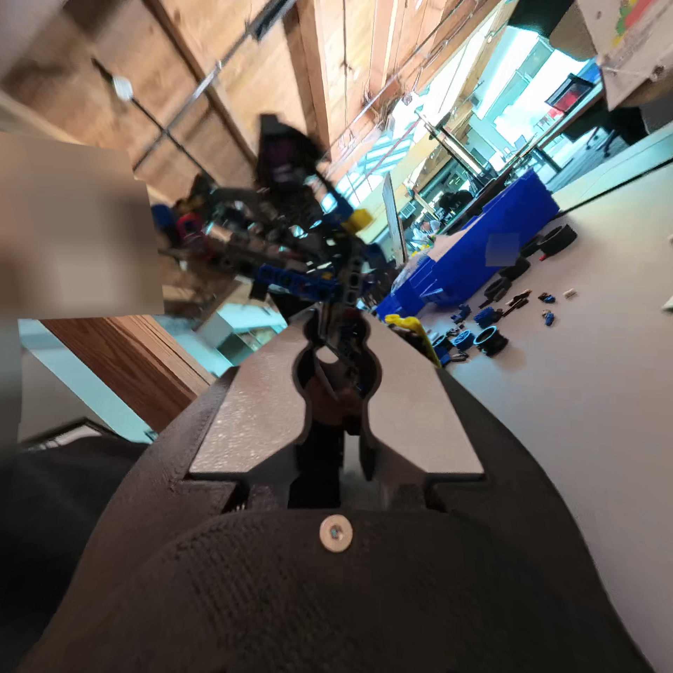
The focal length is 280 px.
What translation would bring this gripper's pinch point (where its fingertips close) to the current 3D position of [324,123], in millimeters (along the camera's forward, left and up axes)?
(4176, 191, 3255)

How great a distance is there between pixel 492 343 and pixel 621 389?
15.4 cm

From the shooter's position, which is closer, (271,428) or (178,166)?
(271,428)

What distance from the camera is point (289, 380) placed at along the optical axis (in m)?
0.088

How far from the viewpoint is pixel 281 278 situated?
0.117 m

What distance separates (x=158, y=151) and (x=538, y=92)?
5.528m

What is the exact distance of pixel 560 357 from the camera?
0.240 metres

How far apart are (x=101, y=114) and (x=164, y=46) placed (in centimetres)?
74.6

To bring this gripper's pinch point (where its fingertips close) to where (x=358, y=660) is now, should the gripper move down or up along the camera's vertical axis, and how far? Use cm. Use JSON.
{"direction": "down", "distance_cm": 5.7}

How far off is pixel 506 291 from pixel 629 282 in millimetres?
208

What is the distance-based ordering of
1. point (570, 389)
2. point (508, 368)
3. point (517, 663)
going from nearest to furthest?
point (517, 663), point (570, 389), point (508, 368)

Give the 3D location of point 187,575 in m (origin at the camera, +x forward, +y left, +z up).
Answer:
(0.045, 0.024, -0.038)

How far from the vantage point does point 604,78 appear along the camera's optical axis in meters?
0.336

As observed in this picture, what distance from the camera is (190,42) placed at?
6.979ft

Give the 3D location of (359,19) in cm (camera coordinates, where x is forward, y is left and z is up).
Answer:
(353.3, -28.7, 396.3)

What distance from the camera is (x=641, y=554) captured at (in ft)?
0.376

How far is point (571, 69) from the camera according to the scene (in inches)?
151.19

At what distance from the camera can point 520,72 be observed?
469.7 cm

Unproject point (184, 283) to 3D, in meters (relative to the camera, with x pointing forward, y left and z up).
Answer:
(4.877, 2.631, 0.923)

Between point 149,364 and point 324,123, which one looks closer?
point 149,364

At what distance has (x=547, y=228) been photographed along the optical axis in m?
0.546

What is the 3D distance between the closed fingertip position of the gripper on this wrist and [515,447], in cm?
10.3

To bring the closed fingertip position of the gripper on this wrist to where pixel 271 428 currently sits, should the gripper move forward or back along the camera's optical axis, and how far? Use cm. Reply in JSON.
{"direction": "back", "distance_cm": 8.0}

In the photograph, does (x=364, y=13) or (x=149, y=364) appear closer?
(x=149, y=364)

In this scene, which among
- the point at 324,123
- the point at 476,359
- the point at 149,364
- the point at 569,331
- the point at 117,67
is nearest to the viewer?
the point at 569,331
